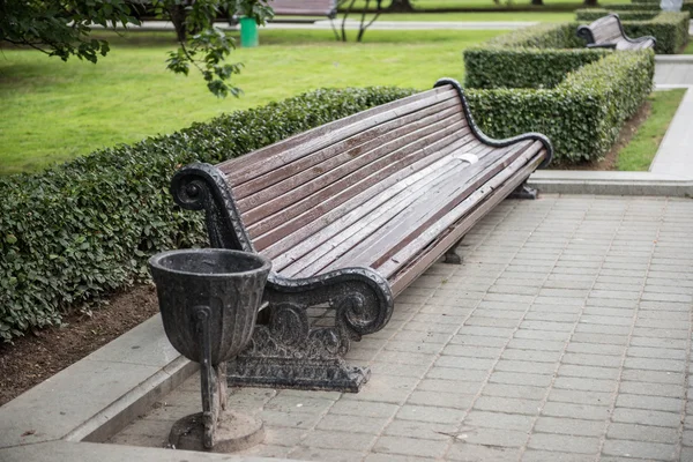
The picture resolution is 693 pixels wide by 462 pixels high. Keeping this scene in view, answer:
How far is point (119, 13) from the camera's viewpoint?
7.76 m

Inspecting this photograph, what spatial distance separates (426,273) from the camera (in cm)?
759

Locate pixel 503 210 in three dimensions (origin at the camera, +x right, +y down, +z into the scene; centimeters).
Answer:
(143, -18, 961)

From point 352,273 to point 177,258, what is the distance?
93 centimetres

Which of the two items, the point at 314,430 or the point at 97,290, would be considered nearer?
the point at 314,430

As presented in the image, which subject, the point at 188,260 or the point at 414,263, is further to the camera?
the point at 414,263

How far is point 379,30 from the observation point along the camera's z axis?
29.3 m

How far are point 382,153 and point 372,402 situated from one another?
276 centimetres

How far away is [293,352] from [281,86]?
12.4 m

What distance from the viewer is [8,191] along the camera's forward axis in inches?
241

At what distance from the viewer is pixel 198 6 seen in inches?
334

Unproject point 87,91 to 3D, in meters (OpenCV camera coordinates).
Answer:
(-4.23, -2.27, 17.14)

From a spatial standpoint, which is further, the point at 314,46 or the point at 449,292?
the point at 314,46

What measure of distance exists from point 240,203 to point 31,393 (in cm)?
141

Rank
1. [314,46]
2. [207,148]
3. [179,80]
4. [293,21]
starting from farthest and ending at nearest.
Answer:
[293,21], [314,46], [179,80], [207,148]

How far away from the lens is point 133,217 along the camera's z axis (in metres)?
6.61

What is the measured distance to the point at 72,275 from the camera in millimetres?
6062

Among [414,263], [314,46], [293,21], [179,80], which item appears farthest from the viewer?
[293,21]

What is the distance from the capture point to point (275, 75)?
1888 centimetres

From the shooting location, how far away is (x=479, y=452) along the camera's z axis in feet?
15.1

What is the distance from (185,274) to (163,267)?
0.18 metres

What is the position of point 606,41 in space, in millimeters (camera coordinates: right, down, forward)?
(4774, -3482, 19266)

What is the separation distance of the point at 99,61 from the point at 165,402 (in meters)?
17.3
